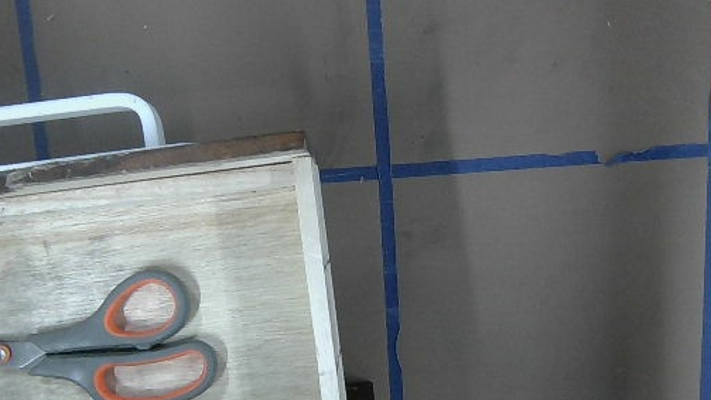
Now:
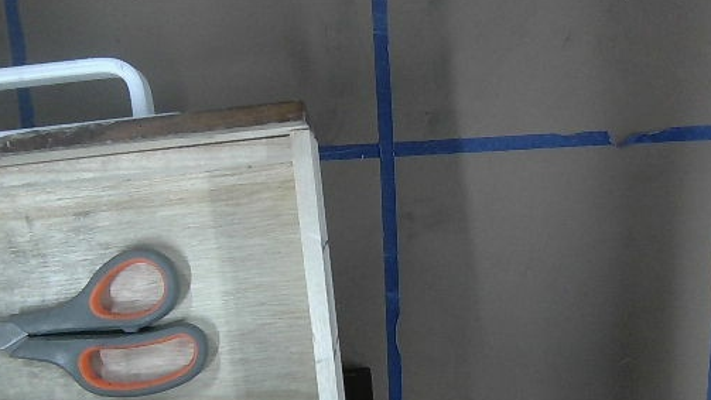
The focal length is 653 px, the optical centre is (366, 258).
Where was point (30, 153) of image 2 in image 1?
[50, 183]
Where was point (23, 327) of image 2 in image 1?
[41, 346]
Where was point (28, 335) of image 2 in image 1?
[46, 354]
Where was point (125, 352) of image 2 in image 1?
[137, 369]
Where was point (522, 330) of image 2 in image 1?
[518, 342]
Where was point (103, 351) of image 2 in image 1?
[117, 368]
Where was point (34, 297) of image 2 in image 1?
[52, 317]
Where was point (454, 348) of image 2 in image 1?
[453, 361]
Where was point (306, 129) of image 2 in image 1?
[307, 156]
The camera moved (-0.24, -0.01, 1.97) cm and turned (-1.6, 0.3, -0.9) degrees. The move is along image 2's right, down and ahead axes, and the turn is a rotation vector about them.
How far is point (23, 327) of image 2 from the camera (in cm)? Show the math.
In image 1: (41, 346)
Lens distortion: small
Without the rotation = (41, 346) rotated by (1.6, -0.3, 0.9) degrees = (37, 323)
Parallax in x = 37 − 23 = 14 px
Pixels from centre = 37 − 366 = -329 px
Depth = (focal length × move right − pixels from centre × move ahead) / parallax = (653 × (-0.24) − (-329) × 1.97) / 14 = (-156.72 − (-648.13)) / 14 = 491.41 / 14 = 35.1 cm
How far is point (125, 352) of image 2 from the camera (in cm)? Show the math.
In image 1: (137, 369)
Lens distortion: small
Without the rotation = (137, 369) rotated by (1.6, -0.3, 0.9) degrees = (133, 347)
Parallax in x = 133 − 125 = 8 px, too small to triangulate
Estimated depth ≈ 35.9 cm
